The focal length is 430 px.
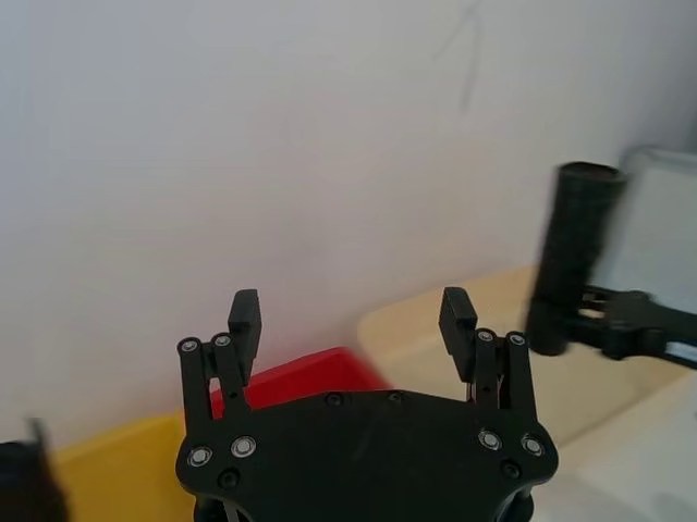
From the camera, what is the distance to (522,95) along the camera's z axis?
2.021 ft

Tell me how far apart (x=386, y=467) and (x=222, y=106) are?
0.36m

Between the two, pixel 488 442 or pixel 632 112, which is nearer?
pixel 488 442

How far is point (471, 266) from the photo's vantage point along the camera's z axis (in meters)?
0.71

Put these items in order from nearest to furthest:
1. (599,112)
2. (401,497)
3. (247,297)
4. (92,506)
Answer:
(401,497) < (247,297) < (92,506) < (599,112)

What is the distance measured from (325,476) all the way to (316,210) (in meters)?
0.41

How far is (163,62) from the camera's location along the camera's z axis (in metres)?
0.34

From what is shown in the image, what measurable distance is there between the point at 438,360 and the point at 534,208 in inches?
13.17

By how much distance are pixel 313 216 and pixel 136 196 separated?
0.19 metres

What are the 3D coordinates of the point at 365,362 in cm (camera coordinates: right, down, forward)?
(2.4, 13.6, 58.3)

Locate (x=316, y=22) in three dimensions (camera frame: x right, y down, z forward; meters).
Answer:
(-0.029, -0.222, 0.392)

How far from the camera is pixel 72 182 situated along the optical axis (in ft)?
1.13

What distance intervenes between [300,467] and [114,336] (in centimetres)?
38.9

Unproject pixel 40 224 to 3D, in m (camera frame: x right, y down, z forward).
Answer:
(-0.249, -0.031, 0.345)

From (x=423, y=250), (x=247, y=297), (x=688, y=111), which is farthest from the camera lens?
(x=688, y=111)

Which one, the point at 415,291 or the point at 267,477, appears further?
the point at 415,291

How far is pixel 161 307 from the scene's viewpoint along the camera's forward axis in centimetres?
43.6

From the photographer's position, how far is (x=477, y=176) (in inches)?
24.71

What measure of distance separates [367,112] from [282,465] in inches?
16.83

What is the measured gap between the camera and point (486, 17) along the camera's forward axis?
511mm

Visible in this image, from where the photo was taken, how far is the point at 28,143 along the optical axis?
0.32 metres

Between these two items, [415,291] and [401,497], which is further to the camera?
[415,291]

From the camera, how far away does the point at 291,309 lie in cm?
53.6
